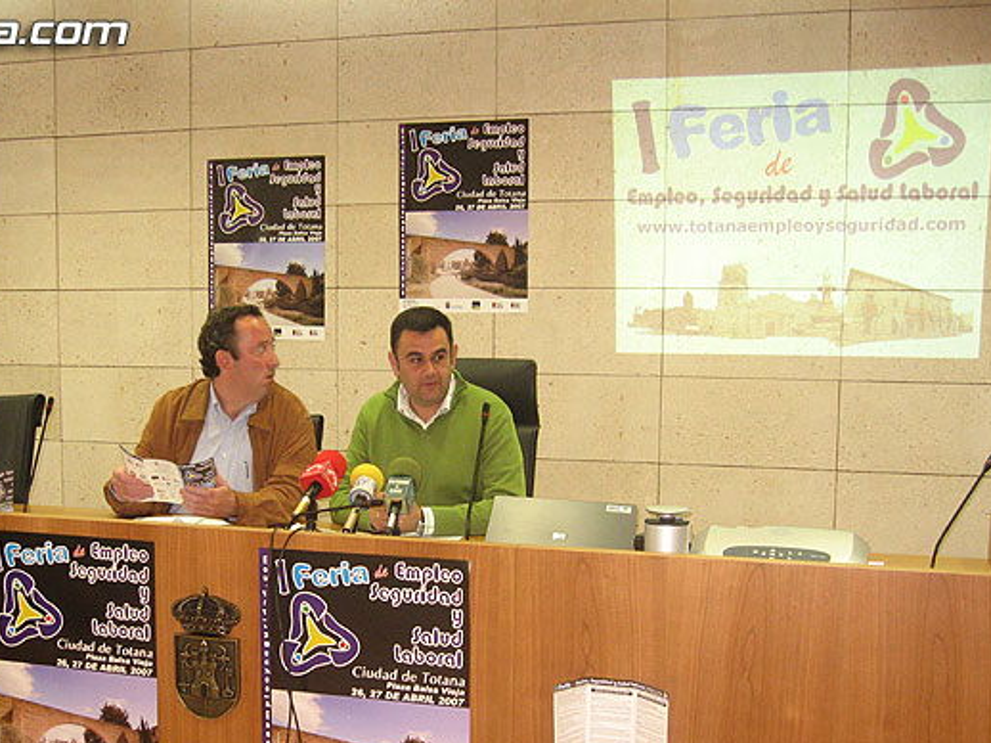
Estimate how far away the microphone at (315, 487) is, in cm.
177.9
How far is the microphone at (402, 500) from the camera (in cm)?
183.4
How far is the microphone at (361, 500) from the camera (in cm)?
181.5
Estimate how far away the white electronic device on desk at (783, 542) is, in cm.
172.7
